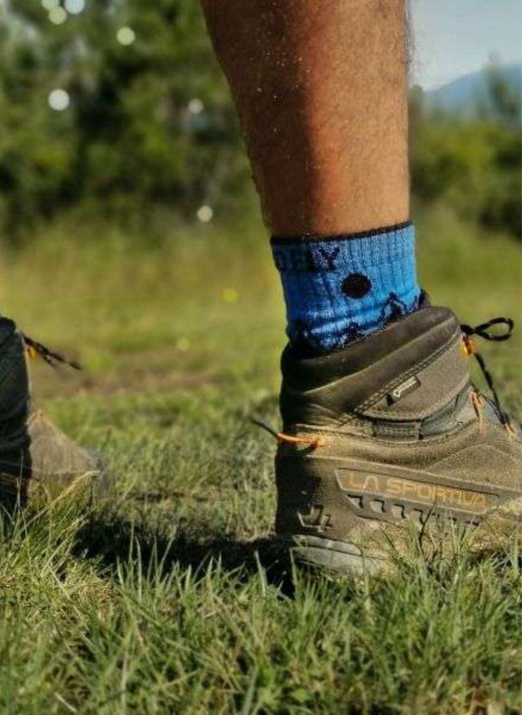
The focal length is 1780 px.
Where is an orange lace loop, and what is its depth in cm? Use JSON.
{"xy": [289, 437], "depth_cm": 114.3}
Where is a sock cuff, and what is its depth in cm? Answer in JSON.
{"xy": [345, 250], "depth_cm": 111.4}
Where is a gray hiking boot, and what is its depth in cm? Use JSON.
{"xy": [393, 442], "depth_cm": 114.5}
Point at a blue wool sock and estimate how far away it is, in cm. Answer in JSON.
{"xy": [346, 284], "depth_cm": 112.8}
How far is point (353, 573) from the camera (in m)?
1.10
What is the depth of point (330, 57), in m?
1.09
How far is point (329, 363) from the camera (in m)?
1.12
